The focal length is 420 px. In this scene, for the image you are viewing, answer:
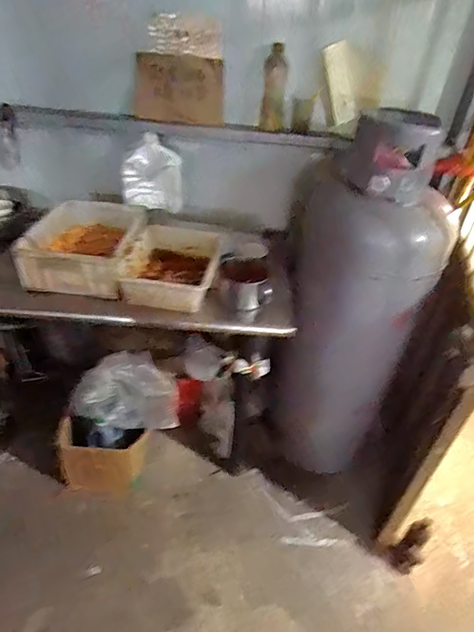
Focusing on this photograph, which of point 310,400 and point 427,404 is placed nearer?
point 427,404

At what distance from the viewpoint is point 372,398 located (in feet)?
4.208

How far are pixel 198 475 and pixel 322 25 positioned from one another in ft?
4.728

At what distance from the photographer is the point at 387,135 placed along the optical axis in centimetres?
96.8

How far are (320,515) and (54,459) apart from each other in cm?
88.5

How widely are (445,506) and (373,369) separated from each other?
0.557m

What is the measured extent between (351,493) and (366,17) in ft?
4.665

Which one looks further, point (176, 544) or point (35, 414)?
point (35, 414)

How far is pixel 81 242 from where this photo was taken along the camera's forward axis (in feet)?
3.890

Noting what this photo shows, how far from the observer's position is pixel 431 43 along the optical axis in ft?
3.702

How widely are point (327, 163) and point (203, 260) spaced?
0.471 m

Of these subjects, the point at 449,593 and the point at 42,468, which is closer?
the point at 449,593

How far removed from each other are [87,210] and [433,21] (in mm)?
1060

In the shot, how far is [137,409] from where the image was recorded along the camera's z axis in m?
1.276

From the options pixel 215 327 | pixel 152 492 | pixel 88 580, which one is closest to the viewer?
pixel 215 327

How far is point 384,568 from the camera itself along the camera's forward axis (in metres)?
1.224

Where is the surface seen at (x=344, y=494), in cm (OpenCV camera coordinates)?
(35.5, 59.4, 138.9)

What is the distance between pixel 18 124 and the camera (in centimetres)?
119.8

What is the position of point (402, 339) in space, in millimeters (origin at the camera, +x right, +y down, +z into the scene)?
(470, 68, 1186)

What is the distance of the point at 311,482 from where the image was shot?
1.409 metres

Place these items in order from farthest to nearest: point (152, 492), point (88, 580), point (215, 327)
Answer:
1. point (152, 492)
2. point (88, 580)
3. point (215, 327)

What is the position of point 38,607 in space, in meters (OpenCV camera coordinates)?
(-0.527, 0.777, 1.116)

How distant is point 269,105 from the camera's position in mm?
1156
